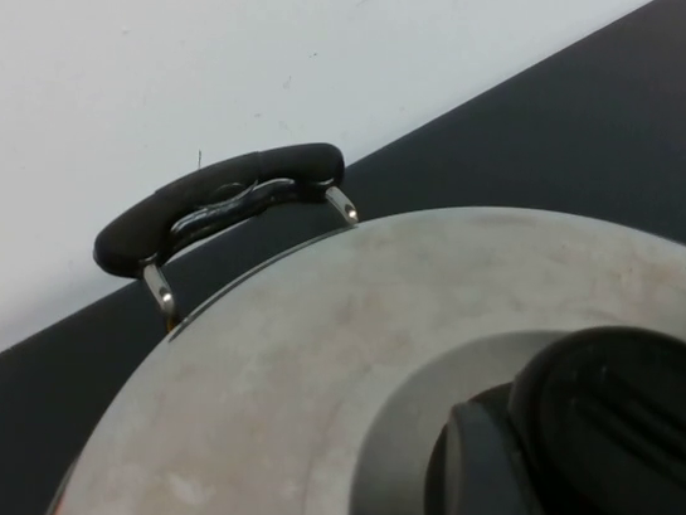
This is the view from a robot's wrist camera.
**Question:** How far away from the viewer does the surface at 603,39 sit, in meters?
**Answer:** 0.596 meters

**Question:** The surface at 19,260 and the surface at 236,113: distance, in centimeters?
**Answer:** 13.0 centimeters

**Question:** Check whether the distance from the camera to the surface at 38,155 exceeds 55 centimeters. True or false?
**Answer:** False

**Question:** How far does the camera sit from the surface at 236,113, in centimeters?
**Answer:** 39.4 centimeters

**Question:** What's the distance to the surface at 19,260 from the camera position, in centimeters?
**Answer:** 37.0 centimeters

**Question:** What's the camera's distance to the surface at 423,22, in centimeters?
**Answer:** 43.9 centimeters

